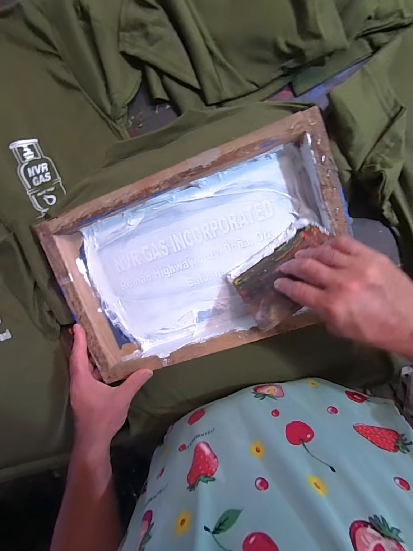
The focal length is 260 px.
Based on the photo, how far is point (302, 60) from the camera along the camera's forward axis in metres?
0.34

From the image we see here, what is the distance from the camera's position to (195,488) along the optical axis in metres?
0.28

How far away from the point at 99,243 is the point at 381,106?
45.8 cm

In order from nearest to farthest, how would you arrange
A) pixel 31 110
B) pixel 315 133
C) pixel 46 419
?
1. pixel 315 133
2. pixel 31 110
3. pixel 46 419

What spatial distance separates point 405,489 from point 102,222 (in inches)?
19.01

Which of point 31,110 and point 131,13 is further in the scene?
point 31,110

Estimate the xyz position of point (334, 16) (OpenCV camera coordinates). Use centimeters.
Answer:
(16.0, -32.3, 32.3)

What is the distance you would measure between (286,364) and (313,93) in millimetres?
422

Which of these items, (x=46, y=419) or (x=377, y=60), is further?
(x=46, y=419)

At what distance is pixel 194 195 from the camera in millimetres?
400

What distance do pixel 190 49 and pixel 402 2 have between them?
0.920 ft

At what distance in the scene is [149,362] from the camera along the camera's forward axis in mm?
413

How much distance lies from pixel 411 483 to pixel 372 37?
0.54 meters

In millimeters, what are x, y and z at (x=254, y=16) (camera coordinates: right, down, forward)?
(66, -352, 351)

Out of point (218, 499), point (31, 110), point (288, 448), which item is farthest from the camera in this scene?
point (31, 110)

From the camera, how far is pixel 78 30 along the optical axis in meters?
0.38

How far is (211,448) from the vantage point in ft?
1.05

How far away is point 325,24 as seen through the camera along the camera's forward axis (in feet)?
1.06

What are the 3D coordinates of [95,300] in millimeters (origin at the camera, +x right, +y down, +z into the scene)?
(-188, 43, 438)

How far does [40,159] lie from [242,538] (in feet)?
1.84

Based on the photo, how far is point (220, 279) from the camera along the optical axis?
0.42 metres

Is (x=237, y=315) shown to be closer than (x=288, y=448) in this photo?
No

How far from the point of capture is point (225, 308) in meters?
0.42
